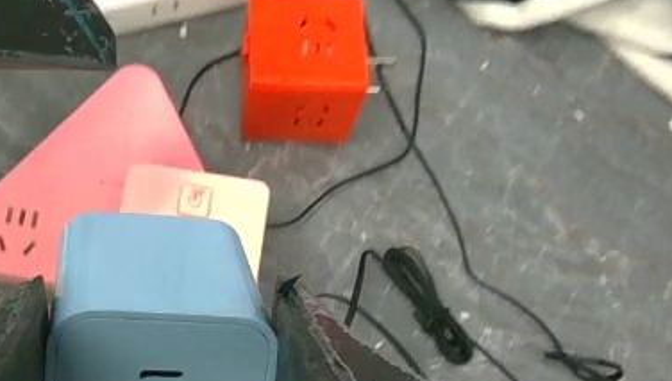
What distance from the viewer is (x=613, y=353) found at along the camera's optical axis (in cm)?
42.0

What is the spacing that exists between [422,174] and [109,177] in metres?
0.174

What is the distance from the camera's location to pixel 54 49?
20.6cm

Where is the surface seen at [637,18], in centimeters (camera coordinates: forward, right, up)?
(48.6, 16.7, 9.7)

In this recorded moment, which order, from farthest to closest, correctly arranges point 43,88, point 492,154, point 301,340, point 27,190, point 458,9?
point 458,9, point 492,154, point 43,88, point 27,190, point 301,340

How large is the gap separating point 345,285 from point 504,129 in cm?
13.5

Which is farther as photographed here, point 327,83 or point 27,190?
point 327,83

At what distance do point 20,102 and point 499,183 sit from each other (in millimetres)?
270

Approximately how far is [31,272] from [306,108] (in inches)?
6.32

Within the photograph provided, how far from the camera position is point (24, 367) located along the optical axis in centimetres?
10.3

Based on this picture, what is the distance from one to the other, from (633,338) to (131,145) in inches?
10.65

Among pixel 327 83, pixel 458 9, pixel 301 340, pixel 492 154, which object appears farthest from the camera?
pixel 458 9

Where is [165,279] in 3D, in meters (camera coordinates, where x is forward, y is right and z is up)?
(0.140, -0.032, -0.017)

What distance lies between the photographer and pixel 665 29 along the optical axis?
483mm

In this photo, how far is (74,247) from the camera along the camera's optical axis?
5.75 inches

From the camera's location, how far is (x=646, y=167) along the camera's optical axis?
1.551 ft

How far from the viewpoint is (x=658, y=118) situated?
1.604 feet

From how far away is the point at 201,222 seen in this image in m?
0.164

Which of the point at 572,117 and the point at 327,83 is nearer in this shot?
the point at 327,83

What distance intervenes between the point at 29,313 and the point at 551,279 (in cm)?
35.4

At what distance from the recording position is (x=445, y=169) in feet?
1.469

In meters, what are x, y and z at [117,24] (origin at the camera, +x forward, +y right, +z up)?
(0.433, -0.126, 0.096)

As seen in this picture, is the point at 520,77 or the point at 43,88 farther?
the point at 520,77
